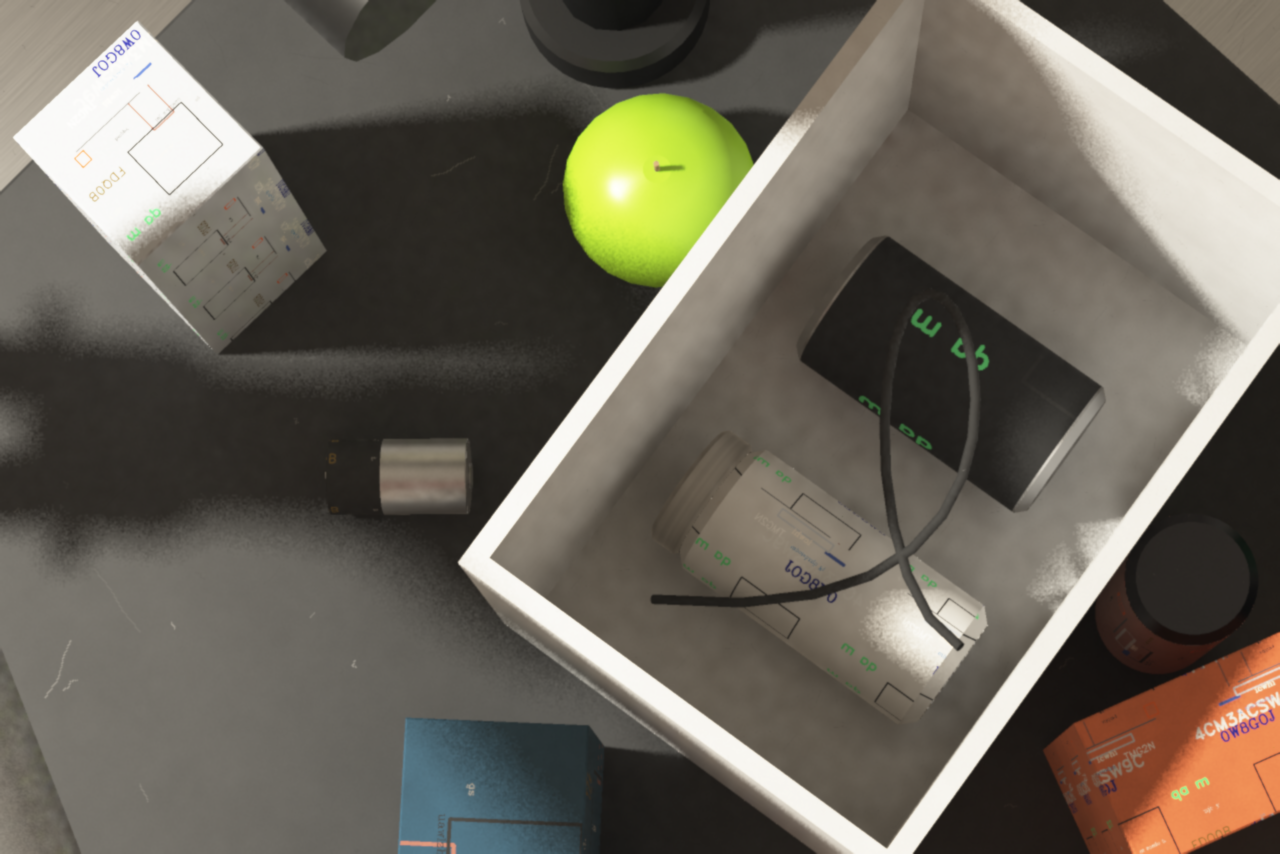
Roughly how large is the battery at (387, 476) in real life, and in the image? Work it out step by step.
Physical size ≈ 6.3 cm
Opposite edges: (326, 477), (472, 476)
Size in pixels = sqrt((472 - 326)^2 + (477 - 476)^2) = 146 px
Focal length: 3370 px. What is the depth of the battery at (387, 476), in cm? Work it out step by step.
Distance = focal length * physical size / size in pixels = 3370 * 6.3 / 146 = 145.4 cm
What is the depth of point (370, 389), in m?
1.500
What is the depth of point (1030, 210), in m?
1.498
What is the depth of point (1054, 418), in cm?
141.6
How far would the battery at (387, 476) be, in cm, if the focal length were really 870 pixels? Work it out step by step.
Distance = focal length * physical size / size in pixels = 870 * 6.3 / 146 = 37.5 cm
